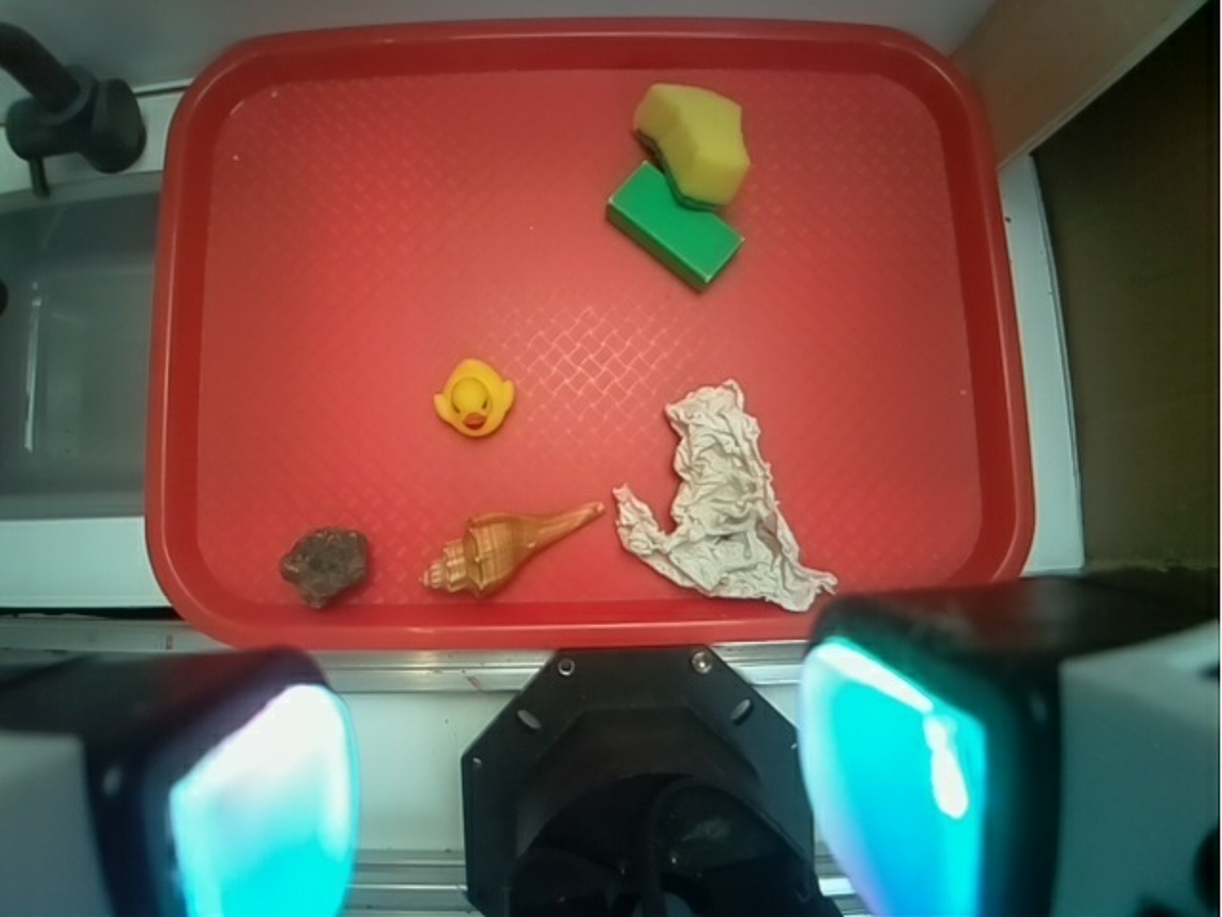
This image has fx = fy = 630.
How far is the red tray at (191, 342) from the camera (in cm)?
29.6
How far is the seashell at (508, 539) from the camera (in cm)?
27.8
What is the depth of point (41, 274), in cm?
29.8
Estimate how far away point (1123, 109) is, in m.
0.26
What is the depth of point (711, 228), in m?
0.29
